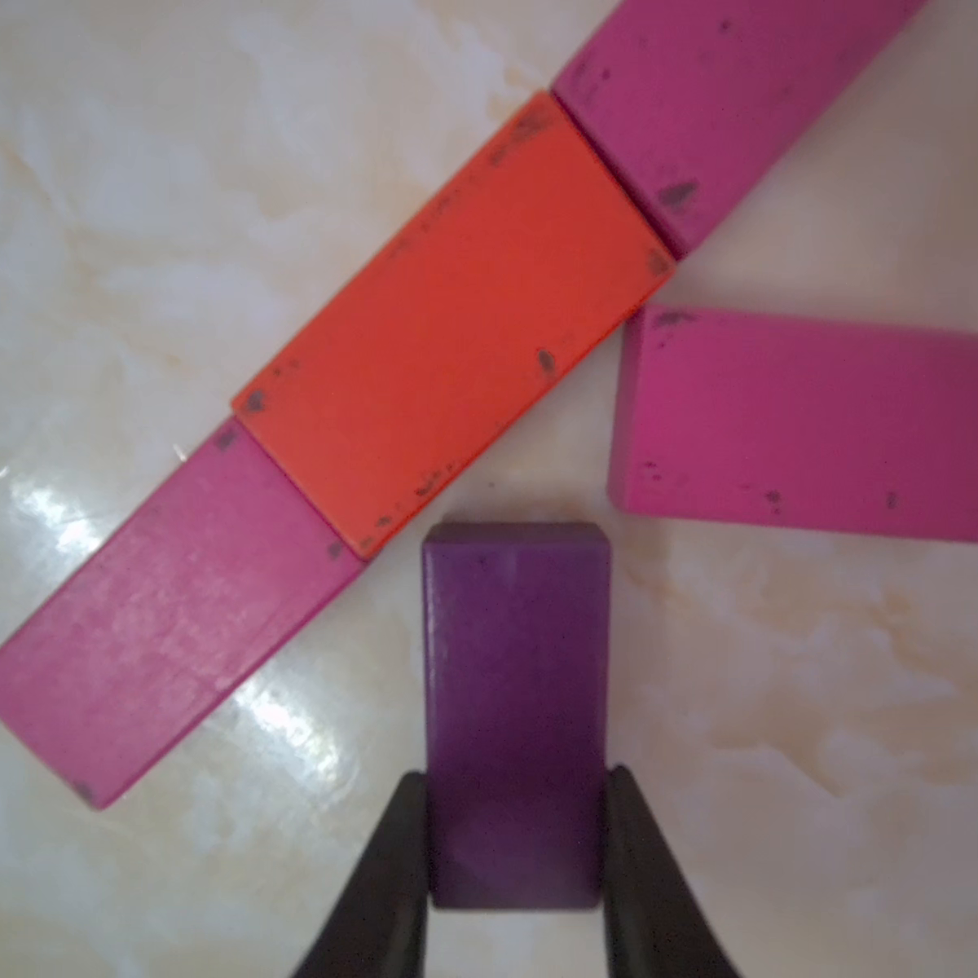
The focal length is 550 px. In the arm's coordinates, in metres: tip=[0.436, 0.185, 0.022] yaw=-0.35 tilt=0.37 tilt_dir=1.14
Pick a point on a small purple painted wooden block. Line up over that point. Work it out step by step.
Small purple painted wooden block: pixel (695, 86)
Going straight down, the gripper lands at: (504, 803)
Error right in the image ≈ 0.025 m
Error up in the image ≈ 0.104 m
Image right, in the arm's axes = (cos(yaw), sin(yaw)) = (cos(-0.35), sin(-0.35)) = (0.939, -0.343)
Image up, in the arm's axes = (-sin(yaw), cos(yaw)) = (0.343, 0.939)
Move = error right · image right + error up · image up = 0.025 · (0.939, -0.343) + 0.104 · (0.343, 0.939) = (0.059, 0.089) m
Goal = tip + move = (0.436, 0.185) + (0.059, 0.089) = (0.495, 0.274) m
Length of the move = √(0.059² + 0.089²) = 0.107 m
Lined up before the move (within 0.02 m)? 0.107 ≥ 0.02, so no
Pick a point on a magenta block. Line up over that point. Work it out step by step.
Magenta block: pixel (227, 561)
Going straight down, the gripper lands at: (504, 803)
Error right in the image ≈ -0.044 m
Error up in the image ≈ 0.041 m
Image right, in the arm's axes = (cos(yaw), sin(yaw)) = (cos(-0.35), sin(-0.35)) = (0.939, -0.343)
Image up, in the arm's axes = (-sin(yaw), cos(yaw)) = (0.343, 0.939)
Move = error right · image right + error up · image up = -0.044 · (0.939, -0.343) + 0.041 · (0.343, 0.939) = (-0.027, 0.054) m
Goal = tip + move = (0.436, 0.185) + (-0.027, 0.054) = (0.409, 0.239) m
Length of the move = √((-0.027)² + 0.054²) = 0.060 m
Lined up before the move (within 0.02 m)? 0.060 ≥ 0.02, so no
